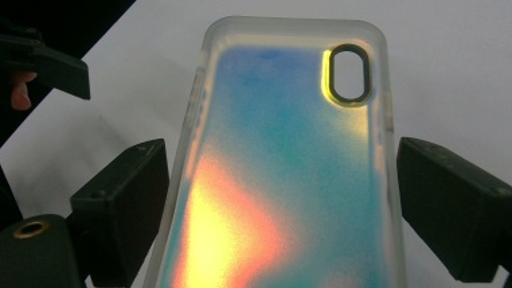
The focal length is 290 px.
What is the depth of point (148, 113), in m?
0.296
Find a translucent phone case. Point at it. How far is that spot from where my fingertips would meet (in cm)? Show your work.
Where the fingertips would meet: pixel (283, 178), depth: about 11.2 cm
Translucent phone case: pixel (285, 182), depth: about 8.6 cm
Ahead = object depth - fingertip depth = 8.6 - 11.2 = -2.6 cm
Right of the fingertips: about -0.1 cm
Down from the fingertips: about 0.0 cm
Distance = sqrt(ahead^2 + right^2 + down^2) = sqrt((-2.6)^2 + (-0.1)^2 + 0.0^2) = 2.6 cm
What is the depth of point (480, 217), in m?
0.067
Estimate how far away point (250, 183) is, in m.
0.086
